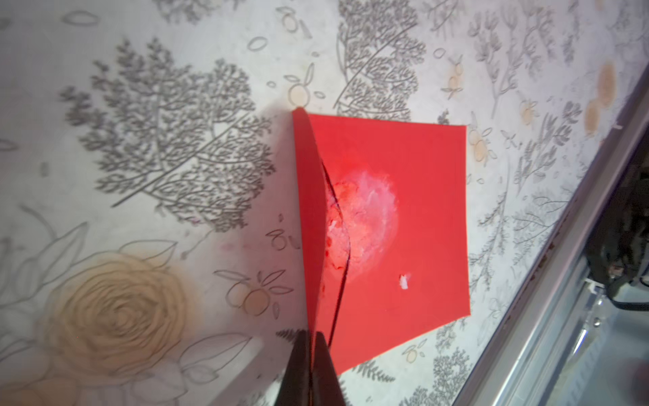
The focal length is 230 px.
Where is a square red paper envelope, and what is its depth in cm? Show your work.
Pixel: (382, 178)
Edge pixels: (379, 120), (384, 351)
Size in the image = √((384 - 379)² + (351 - 120)²) = 231 px
Real size ≈ 11.0 cm
Depth = focal length · real size / size in the image = 230 · 11.0 / 231 = 11.0 cm
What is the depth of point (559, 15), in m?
0.162
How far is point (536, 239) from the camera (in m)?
0.174
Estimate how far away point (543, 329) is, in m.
0.185
